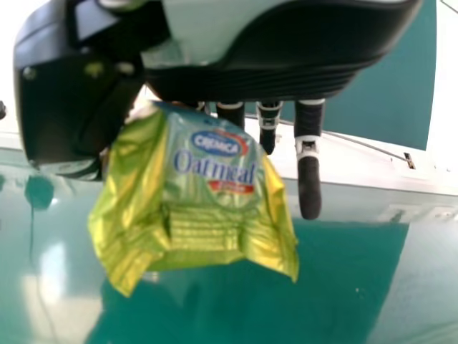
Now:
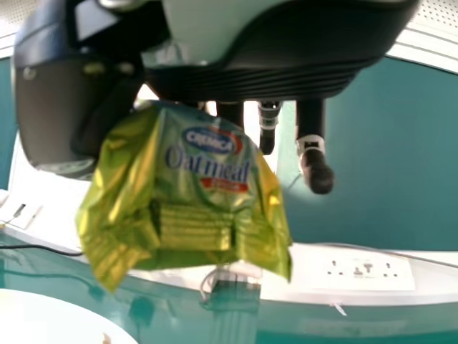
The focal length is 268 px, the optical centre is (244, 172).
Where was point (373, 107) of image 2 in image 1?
out of view
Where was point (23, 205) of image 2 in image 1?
out of view
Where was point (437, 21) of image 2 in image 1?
out of view
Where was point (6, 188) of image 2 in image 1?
out of view
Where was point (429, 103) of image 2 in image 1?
out of view
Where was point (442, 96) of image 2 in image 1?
out of view
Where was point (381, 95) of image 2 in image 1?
out of view
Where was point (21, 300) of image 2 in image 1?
out of view
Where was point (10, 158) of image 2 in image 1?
out of view
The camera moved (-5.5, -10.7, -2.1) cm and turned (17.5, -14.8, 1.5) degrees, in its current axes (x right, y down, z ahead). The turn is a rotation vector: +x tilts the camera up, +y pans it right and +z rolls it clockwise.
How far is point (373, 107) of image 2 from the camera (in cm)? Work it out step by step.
In image 1: out of view, so can't triangulate
Estimated depth ~ 60.1 cm
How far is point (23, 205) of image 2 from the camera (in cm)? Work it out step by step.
In image 1: out of view, so can't triangulate
Estimated depth ~ 61.9 cm
